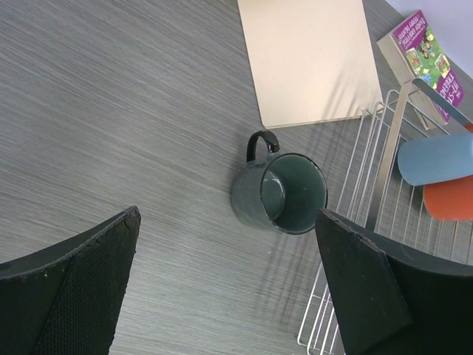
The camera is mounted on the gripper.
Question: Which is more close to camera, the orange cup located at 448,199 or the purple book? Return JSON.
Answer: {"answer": "orange cup"}

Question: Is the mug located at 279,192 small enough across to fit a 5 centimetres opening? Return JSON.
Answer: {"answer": false}

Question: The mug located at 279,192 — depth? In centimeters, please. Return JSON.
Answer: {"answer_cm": 40.0}

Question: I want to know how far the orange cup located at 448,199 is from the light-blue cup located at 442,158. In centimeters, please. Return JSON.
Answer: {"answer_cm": 8.6}

